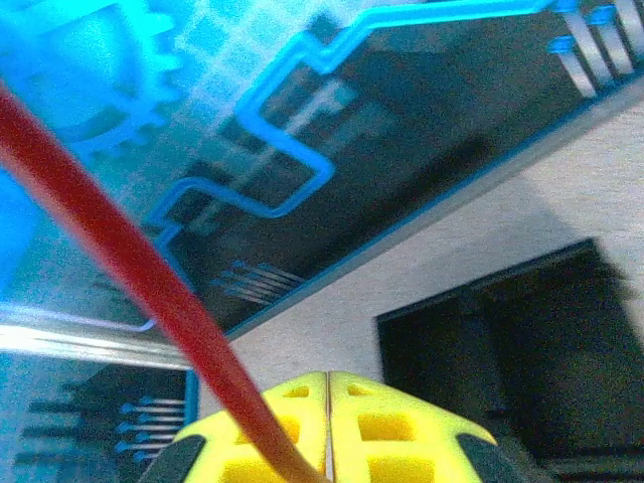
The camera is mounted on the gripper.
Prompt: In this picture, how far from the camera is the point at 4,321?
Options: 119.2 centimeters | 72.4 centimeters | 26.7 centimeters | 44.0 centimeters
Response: 72.4 centimeters

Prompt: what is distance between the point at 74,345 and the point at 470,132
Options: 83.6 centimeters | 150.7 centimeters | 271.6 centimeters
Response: 83.6 centimeters

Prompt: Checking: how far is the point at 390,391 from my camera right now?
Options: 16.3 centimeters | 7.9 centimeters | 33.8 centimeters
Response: 7.9 centimeters

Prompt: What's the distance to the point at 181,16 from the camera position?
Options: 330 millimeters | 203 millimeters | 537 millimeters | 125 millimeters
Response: 330 millimeters

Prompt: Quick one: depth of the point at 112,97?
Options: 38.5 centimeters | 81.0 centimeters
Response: 38.5 centimeters

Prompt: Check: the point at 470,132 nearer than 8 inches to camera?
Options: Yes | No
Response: No

